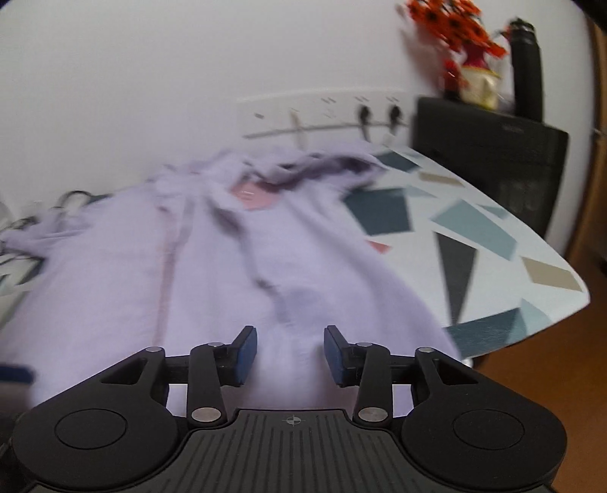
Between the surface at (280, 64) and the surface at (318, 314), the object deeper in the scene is the surface at (280, 64).
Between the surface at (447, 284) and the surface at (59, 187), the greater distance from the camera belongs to the surface at (59, 187).
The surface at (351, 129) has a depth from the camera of 25.1 in.
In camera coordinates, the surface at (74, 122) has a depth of 20.0 in.
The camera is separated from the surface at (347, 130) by 25.1 in.
